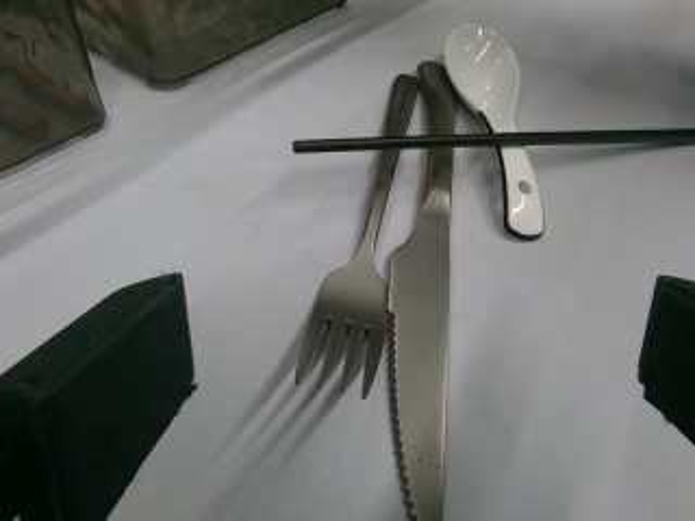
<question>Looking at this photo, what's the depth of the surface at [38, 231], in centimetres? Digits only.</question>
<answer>16.1</answer>
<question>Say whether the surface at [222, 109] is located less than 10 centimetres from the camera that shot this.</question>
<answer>no</answer>
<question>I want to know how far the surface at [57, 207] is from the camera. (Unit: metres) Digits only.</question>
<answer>0.168</answer>
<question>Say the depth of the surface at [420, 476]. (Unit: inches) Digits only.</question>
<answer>4.8</answer>
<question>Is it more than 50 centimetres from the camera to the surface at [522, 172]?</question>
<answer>no</answer>
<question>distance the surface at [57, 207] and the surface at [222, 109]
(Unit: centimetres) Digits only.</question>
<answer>8.0</answer>
